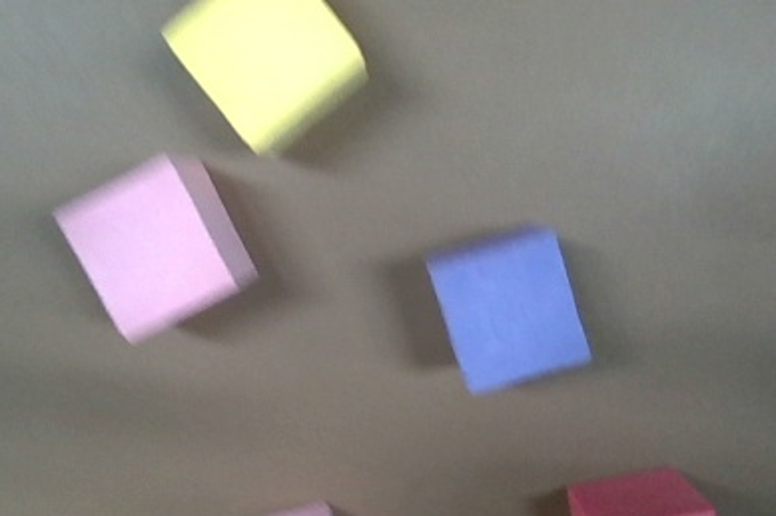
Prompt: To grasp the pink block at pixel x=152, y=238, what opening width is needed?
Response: 72mm

